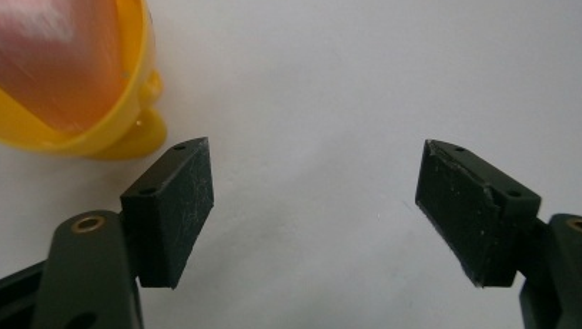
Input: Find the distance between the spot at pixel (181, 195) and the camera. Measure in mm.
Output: 85
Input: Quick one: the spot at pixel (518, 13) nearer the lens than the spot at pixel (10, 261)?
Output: no
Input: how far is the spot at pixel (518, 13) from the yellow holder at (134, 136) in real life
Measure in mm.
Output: 307
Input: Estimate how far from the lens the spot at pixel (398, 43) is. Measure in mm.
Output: 218
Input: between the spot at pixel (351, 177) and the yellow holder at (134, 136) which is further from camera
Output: spot at pixel (351, 177)
